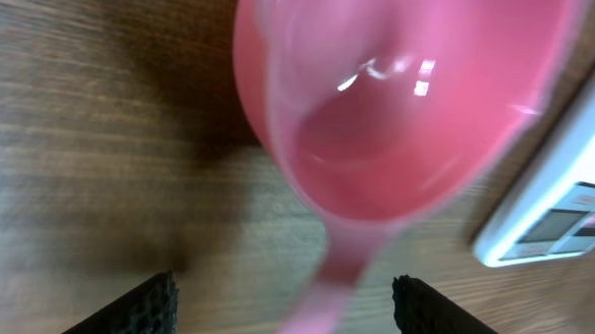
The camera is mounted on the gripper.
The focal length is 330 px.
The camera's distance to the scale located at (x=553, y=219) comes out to 172mm.
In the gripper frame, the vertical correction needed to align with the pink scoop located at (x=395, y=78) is 56mm up.
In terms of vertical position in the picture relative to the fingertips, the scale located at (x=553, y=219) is further up.
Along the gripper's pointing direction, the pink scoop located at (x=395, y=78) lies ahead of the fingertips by 25mm.
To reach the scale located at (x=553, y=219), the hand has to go right.
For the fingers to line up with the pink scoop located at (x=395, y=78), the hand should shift 30mm right.
